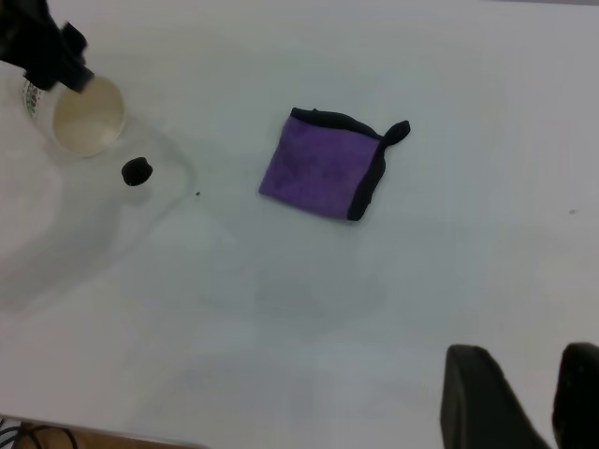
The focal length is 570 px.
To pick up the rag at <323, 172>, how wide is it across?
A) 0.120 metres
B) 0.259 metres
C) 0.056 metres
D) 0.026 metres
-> A
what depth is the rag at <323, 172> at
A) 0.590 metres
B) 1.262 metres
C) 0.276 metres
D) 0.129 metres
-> A
